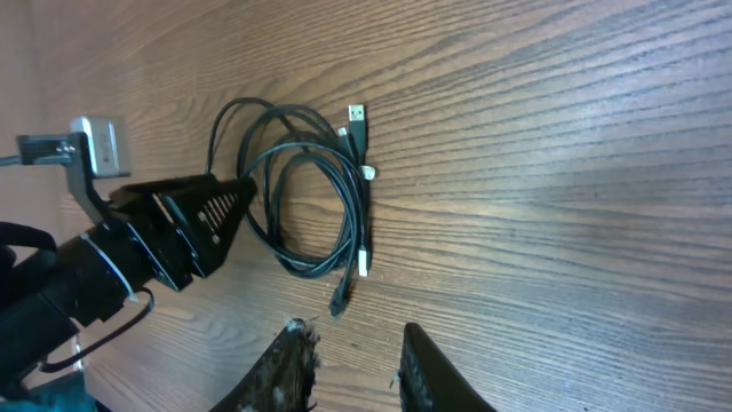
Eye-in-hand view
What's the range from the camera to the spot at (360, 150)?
around 314mm
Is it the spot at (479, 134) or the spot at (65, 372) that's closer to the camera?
the spot at (479, 134)
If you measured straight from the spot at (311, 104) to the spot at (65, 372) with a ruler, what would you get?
around 862mm
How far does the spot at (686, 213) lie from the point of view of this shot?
around 204mm
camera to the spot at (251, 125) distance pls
around 396mm
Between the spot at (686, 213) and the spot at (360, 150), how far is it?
around 218mm
